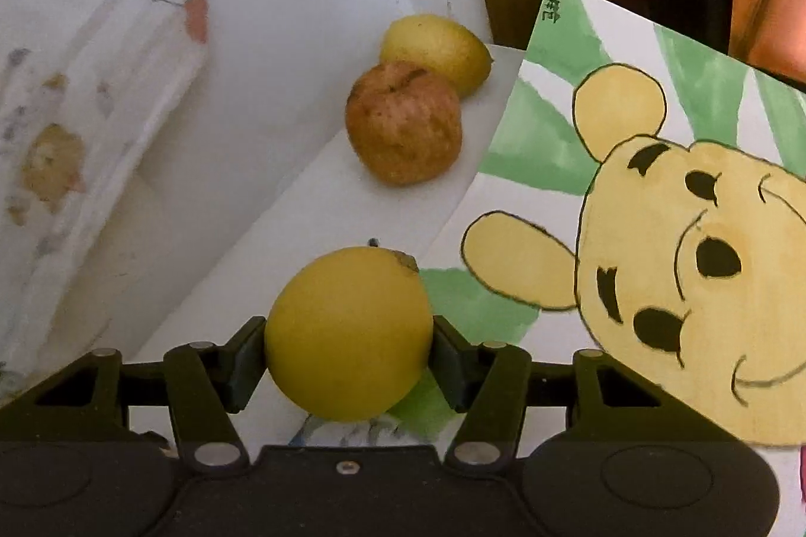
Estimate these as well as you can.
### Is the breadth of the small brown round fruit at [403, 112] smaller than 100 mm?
Yes

